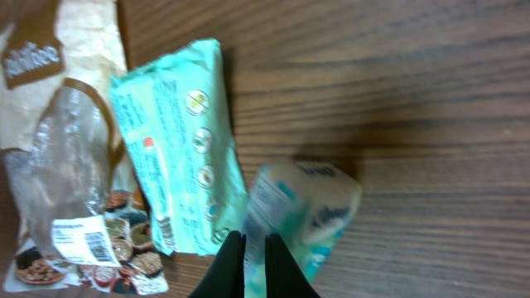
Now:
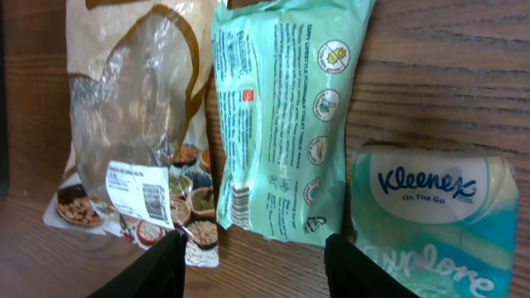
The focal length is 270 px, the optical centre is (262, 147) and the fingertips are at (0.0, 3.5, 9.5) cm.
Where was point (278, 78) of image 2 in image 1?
[165, 125]
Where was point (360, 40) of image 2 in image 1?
[217, 84]
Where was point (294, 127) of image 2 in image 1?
[185, 161]
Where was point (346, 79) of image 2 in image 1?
[211, 117]
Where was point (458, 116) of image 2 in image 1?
[309, 124]
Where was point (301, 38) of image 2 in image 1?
[170, 92]
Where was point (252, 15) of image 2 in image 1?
[133, 79]
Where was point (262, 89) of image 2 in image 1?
[157, 135]
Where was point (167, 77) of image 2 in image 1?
[86, 138]
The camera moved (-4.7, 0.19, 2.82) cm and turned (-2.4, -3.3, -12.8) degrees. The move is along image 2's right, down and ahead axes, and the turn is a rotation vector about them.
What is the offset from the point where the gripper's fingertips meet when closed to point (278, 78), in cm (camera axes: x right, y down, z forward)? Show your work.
Match in image 1: (165, 125)
Lens distortion: small
Corrected for the turn = (165, 125) rotated by (2.4, 3.3, 12.8) degrees = (190, 95)
Shift in x = 190 − 278 = -88 px
Pixels from centre = 190 − 262 = -72 px
Depth = (focal length × move right − pixels from centre × move ahead) ÷ shift = (270 × (-4.7) − (-72) × 2.82) ÷ (-88) = (-1269 − (-203.04)) ÷ (-88) = -1065.96 ÷ (-88) = 12.1 cm
Right of the camera = (x − centre x) × depth ÷ focal length = (278 − 262) × 12.1 ÷ 270 = 0.7 cm
Down from the camera = (y − centre y) × depth ÷ focal length = (78 − 147) × 12.1 ÷ 270 = -3.1 cm
From the fingertips = (right, down, depth) − fingertips = (0.7, -3.1, 12.1) − (0.0, 3.5, 9.5) = (0.7, -6.6, 2.6) cm
Between the fingers? no
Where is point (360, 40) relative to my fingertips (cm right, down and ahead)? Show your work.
Match in image 1: (217, 84)
Lens distortion: small
Corrected for the turn = (217, 84) rotated by (2.4, 3.3, 12.8) degrees = (249, 66)
Shift in x = 249 − 360 = -111 px
Pixels from centre = 249 − 262 = -13 px
Depth = (focal length × move right − pixels from centre × move ahead) ÷ shift = (270 × (-4.7) − (-13) × 2.82) ÷ (-111) = (-1269 − (-36.66)) ÷ (-111) = -1232.34 ÷ (-111) = 11.1 cm
Right of the camera = (x − centre x) × depth ÷ focal length = (360 − 262) × 11.1 ÷ 270 = 4.0 cm
Down from the camera = (y − centre y) × depth ÷ focal length = (40 − 147) × 11.1 ÷ 270 = -4.4 cm
From the fingertips = (right, down, depth) − fingertips = (4.0, -4.4, 11.1) − (0.0, 3.5, 9.5) = (4.0, -7.9, 1.6) cm
Between the fingers? no
